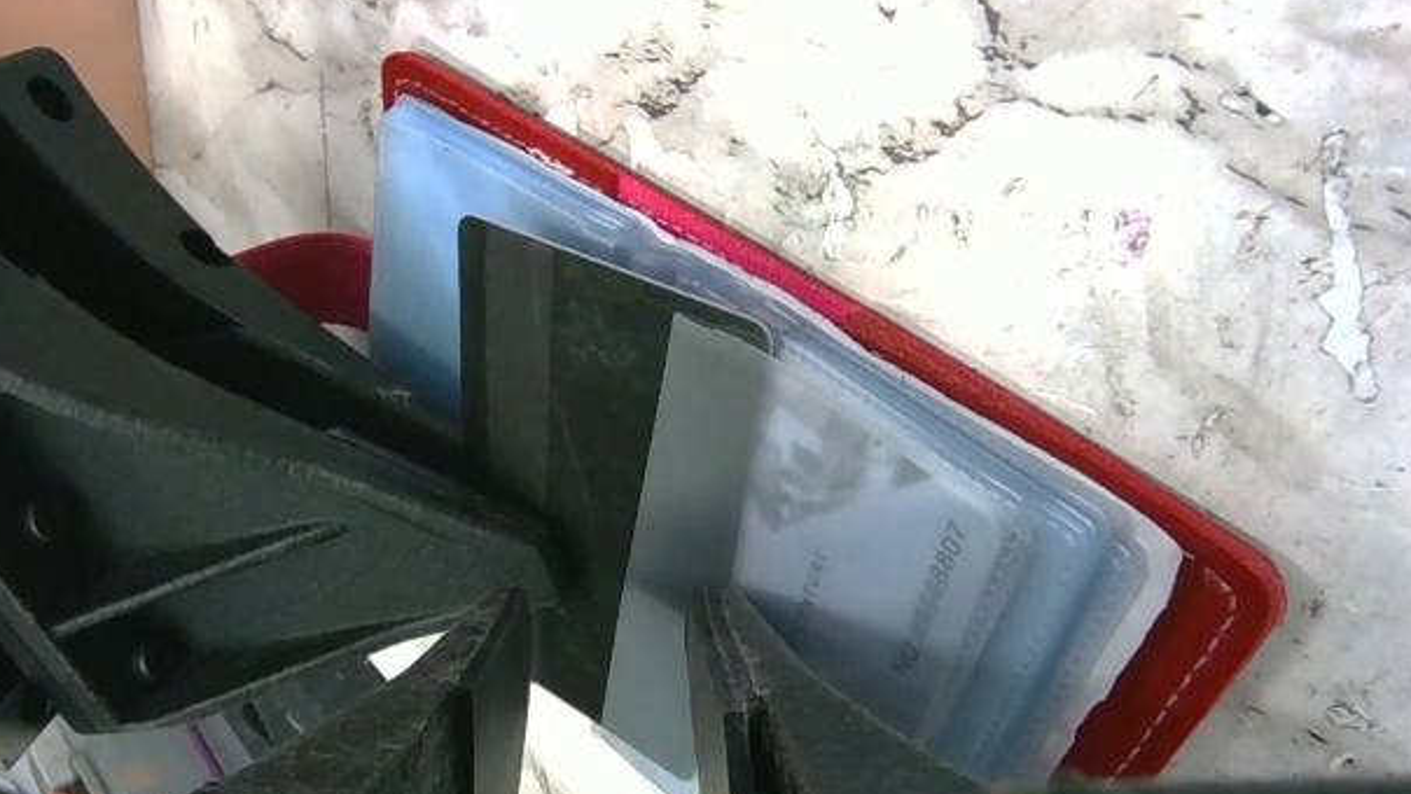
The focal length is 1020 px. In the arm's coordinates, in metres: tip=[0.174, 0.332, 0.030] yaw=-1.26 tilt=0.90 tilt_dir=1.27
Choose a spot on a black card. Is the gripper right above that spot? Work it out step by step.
Black card: pixel (568, 321)
Spot straight below the gripper: (658, 584)
Offset right in the image ~ -0.014 m
Offset up in the image ~ 0.039 m
Image right, in the arm's axes = (cos(yaw), sin(yaw)) = (cos(-1.26), sin(-1.26)) = (0.306, -0.952)
Image up, in the arm's axes = (-sin(yaw), cos(yaw)) = (0.952, 0.306)
Move = offset right * image right + offset up * image up = -0.014 * (0.306, -0.952) + 0.039 * (0.952, 0.306) = (0.033, 0.025) m
Goal = tip + move = (0.174, 0.332) + (0.033, 0.025) = (0.207, 0.357) m
Length of the move = sqrt(0.033**2 + 0.025**2) = 0.041 m
Lined up (within 0.02 m)? 0.041 >= 0.02, so no
